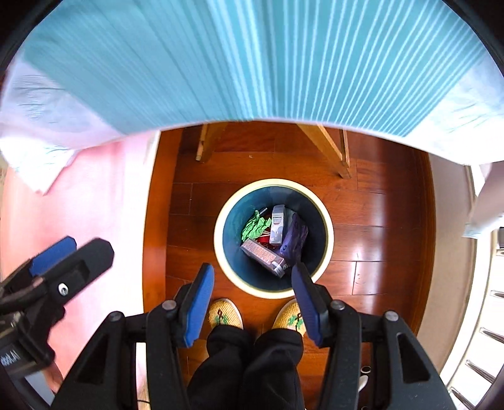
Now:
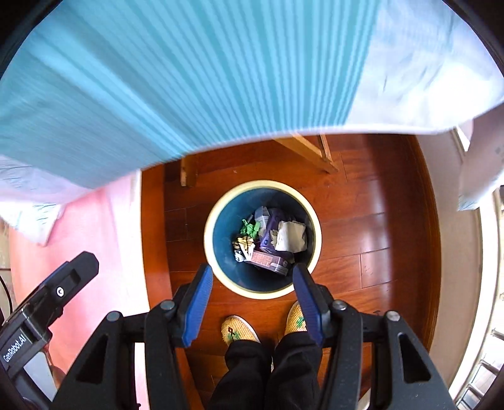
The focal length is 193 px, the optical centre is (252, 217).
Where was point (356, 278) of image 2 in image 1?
[348, 284]
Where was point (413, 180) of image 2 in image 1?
[418, 203]
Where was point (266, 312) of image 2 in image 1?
[257, 302]
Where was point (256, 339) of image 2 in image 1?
[241, 326]
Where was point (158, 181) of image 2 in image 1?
[174, 150]
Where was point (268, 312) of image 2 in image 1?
[259, 302]
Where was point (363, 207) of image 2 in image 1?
[367, 217]
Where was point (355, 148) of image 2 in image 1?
[371, 159]
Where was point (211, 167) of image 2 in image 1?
[227, 148]
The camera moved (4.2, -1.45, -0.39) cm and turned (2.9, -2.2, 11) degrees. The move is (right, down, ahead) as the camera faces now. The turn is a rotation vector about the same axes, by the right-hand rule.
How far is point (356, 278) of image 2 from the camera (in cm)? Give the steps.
Match in image 1: (348, 284)
Lens distortion: too large to triangulate
Estimated depth ≈ 54.1 cm
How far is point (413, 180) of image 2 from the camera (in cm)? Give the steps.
Match in image 1: (418, 203)
Lens distortion: too large to triangulate
Estimated depth ≈ 52.6 cm
